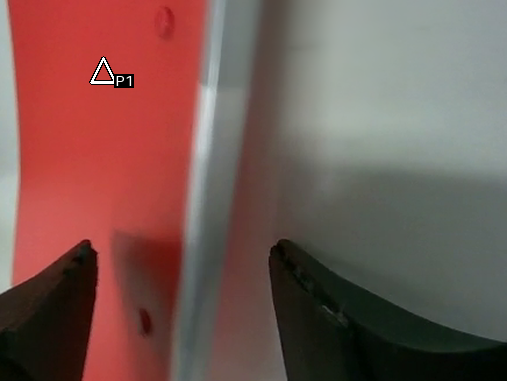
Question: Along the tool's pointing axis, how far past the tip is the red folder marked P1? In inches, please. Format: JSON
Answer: {"estimate_in": 3.0}

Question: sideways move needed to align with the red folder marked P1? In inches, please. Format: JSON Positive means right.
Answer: {"right_in": -1.3}

